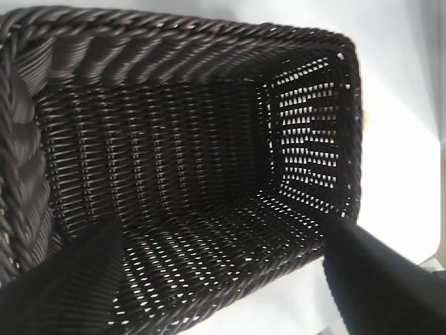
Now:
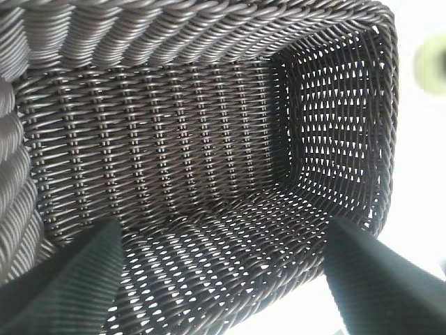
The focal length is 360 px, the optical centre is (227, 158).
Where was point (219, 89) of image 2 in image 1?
[207, 105]
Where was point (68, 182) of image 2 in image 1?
[77, 183]
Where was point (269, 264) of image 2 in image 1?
[252, 258]
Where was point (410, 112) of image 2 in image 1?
[380, 128]
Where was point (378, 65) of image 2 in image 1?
[344, 86]
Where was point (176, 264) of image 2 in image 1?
[170, 257]
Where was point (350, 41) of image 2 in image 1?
[320, 66]
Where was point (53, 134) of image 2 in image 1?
[65, 141]
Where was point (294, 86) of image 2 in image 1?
[274, 103]
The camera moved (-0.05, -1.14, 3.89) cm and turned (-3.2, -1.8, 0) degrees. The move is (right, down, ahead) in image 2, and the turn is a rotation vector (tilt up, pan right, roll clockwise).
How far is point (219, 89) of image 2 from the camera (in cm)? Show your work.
In image 1: (207, 105)
Lens distortion: small
Corrected for the turn = (207, 105) rotated by (3.2, 1.8, 0) degrees = (218, 84)
Disparity in y = 84 - 89 = -5 px, too small to triangulate
Depth by eye: about 31.3 cm
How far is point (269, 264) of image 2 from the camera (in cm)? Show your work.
In image 1: (252, 258)
Lens distortion: small
Corrected for the turn = (252, 258) rotated by (3.2, 1.8, 0) degrees = (263, 237)
Disparity in y = 237 - 264 = -27 px
Pixels from centre = 237 - 158 = 79 px
Depth = (focal length * move down - pixels from centre * move ahead) / disparity = (360 * (-1.14) - 79 * 3.89) / (-27) = (-410.4 - 307.31) / (-27) = -717.71 / (-27) = 26.6 cm
